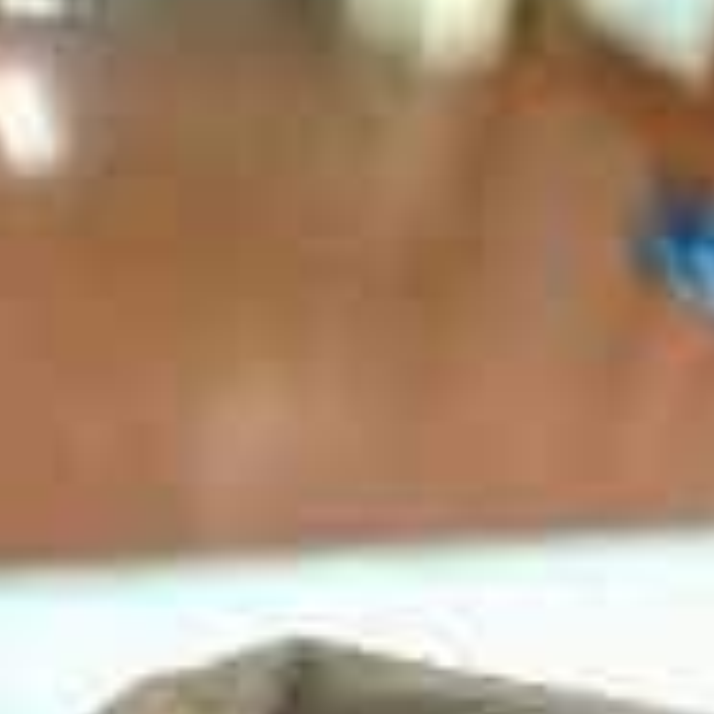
**Please tell me the depth of pixel x=226, y=142 as seen from the camera. A rough figure will do.**
114 centimetres.

**Please compare pixel x=641, y=502 and pixel x=418, y=72 and say which is nearer to the camera.**
Pixel x=641, y=502.

**depth from camera for pixel x=49, y=479
A rough figure will do.**
88 centimetres.

